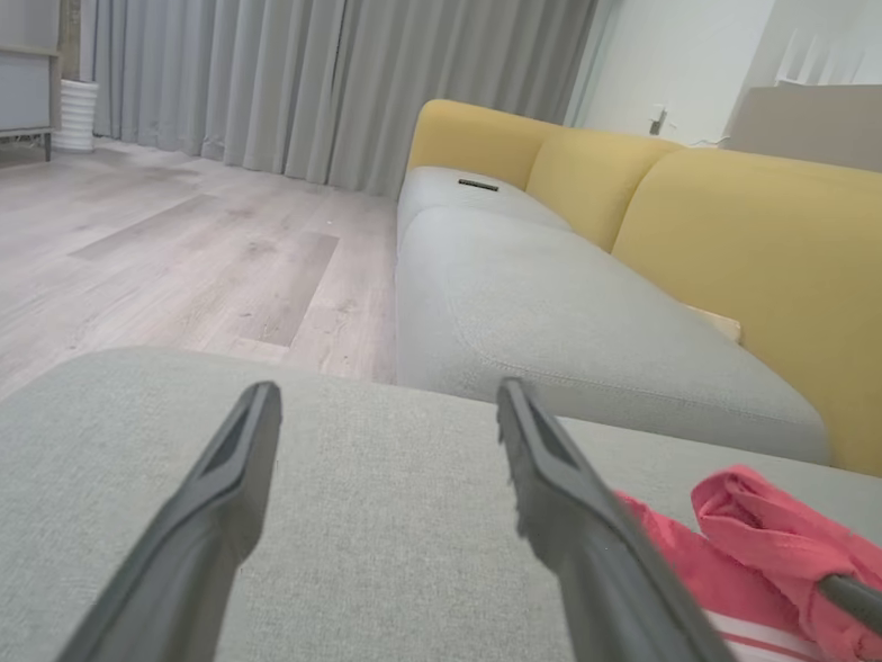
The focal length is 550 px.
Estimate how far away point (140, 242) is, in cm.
185.5
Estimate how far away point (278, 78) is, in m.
3.530
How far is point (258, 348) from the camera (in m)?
1.332
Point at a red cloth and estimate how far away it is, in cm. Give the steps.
Pixel: (786, 546)
Edge pixels: (768, 625), (831, 521)
Size in pixels = √((831 - 768)² + (625 - 521)²) = 122 px
Real size ≈ 5.6 cm
Depth = focal length × real size / size in pixels = 550 × 5.6 / 122 = 25.2 cm
